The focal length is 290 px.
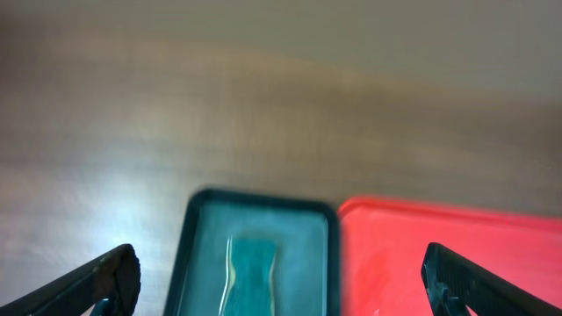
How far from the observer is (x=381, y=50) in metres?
0.478

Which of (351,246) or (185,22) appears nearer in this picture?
(351,246)

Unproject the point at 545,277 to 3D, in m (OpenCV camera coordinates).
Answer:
(0.361, 0.163, 0.386)

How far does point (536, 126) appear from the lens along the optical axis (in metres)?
0.514

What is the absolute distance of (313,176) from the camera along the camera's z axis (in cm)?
42.0

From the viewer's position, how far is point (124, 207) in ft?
1.210

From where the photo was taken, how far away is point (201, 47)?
1.651 ft

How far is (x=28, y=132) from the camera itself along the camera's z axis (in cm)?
40.0

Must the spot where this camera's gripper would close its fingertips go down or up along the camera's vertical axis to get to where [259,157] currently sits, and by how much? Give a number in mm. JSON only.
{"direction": "up", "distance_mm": 35}

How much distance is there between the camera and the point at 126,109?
43.7cm

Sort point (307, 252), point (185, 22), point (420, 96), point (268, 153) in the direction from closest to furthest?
point (307, 252) → point (268, 153) → point (185, 22) → point (420, 96)

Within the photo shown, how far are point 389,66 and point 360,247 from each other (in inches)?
12.71

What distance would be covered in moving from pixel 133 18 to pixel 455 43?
534 mm

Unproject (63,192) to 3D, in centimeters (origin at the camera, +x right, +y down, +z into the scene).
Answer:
(-28.4, 4.5, 36.8)

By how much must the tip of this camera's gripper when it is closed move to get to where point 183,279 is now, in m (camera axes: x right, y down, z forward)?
(-0.114, 0.109, 0.238)

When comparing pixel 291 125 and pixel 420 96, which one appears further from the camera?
pixel 420 96

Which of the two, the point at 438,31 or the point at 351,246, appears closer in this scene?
the point at 351,246

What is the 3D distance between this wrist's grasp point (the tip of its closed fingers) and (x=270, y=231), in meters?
0.285

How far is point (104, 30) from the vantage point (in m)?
0.499

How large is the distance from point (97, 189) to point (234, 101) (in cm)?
23.3

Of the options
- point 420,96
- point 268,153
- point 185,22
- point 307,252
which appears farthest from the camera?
point 420,96

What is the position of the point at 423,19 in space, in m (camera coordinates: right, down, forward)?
(0.211, -0.206, 0.418)

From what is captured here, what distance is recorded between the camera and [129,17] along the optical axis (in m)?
0.481

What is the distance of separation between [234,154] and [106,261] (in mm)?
345

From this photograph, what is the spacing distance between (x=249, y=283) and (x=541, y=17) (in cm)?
53.1

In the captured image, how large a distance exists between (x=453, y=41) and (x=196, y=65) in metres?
0.422

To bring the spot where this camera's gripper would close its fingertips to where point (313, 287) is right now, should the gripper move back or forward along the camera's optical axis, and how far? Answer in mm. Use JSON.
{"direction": "forward", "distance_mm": 252}
